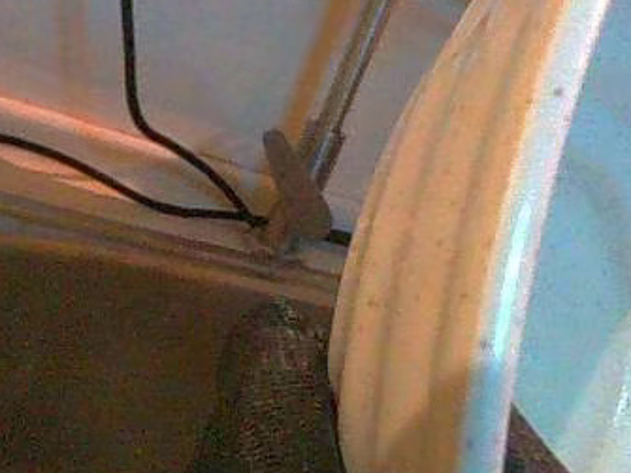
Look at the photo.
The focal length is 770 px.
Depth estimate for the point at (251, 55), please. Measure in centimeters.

48.5 cm.

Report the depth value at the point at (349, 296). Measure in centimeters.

7.7 cm.

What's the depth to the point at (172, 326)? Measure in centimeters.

43.7 cm.

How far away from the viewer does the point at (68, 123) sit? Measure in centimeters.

46.4 cm.

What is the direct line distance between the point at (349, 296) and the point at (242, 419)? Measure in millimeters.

17 mm.

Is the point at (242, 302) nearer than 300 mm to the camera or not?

No.

